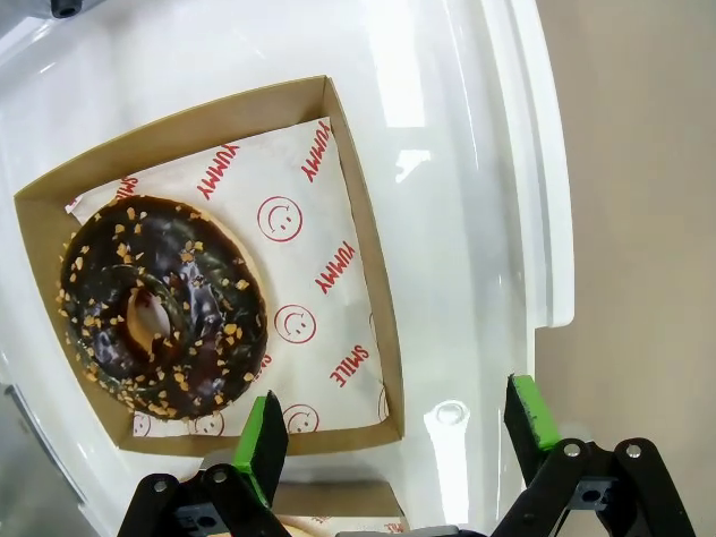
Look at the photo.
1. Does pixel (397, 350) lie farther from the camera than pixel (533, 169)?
Yes.
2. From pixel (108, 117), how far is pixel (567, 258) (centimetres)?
Roughly 19.0 cm in a straight line.
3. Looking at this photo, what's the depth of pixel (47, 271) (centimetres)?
I'd estimate 14.1 cm.
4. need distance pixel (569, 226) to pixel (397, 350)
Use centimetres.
~7.6 cm
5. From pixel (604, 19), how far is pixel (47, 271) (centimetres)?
Around 26.0 cm.
